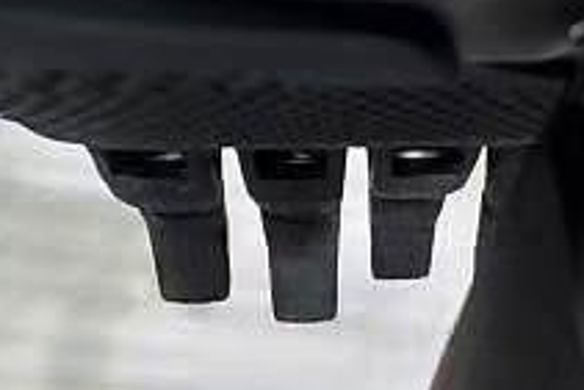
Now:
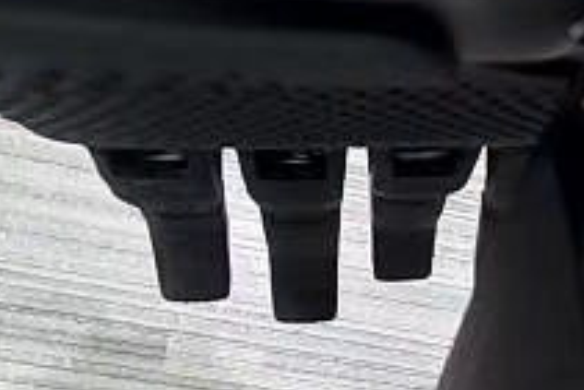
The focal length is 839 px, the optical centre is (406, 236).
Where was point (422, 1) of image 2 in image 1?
on the gripper
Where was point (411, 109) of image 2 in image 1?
on the gripper
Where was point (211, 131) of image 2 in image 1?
on the gripper
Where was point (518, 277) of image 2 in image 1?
on the gripper
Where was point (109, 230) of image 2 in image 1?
out of view
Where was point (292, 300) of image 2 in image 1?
on the gripper
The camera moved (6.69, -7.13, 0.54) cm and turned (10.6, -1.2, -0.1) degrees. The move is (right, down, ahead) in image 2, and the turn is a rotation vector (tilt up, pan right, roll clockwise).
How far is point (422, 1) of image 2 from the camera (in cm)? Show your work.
In image 1: it moves with the camera, so can't triangulate
Depth by eye ≈ 6.4 cm
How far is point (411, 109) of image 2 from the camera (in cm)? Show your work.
In image 1: it moves with the camera, so can't triangulate
Depth by eye ≈ 8.7 cm
